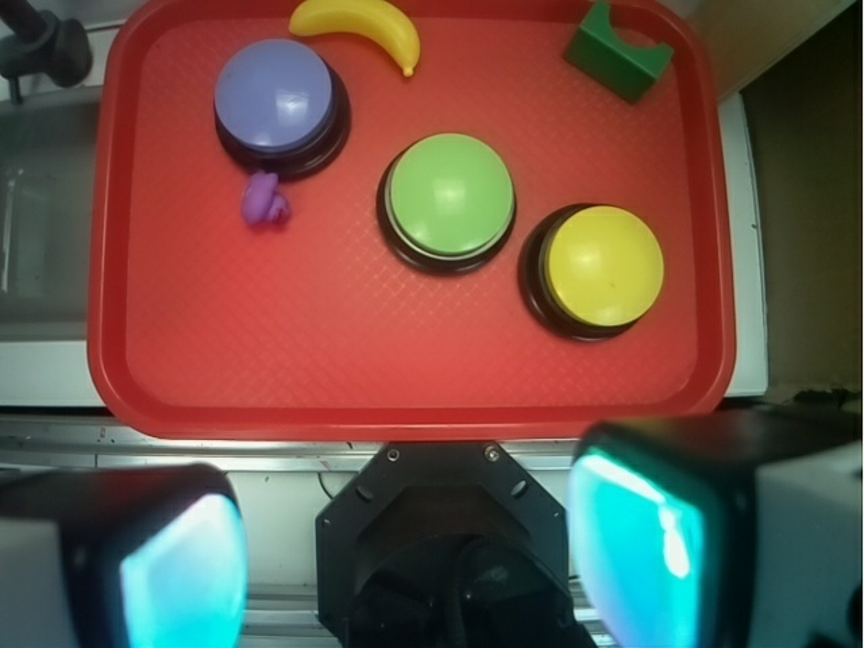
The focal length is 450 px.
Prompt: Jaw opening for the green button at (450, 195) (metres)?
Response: 0.072 metres

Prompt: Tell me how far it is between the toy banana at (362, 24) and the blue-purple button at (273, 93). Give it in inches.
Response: 3.2 inches

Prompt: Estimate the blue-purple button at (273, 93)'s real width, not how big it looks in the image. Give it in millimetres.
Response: 83 millimetres

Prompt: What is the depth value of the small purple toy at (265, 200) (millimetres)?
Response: 260 millimetres

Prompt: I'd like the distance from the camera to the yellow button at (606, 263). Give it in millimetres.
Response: 253 millimetres

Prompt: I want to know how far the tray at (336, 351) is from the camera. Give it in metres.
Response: 0.281 metres

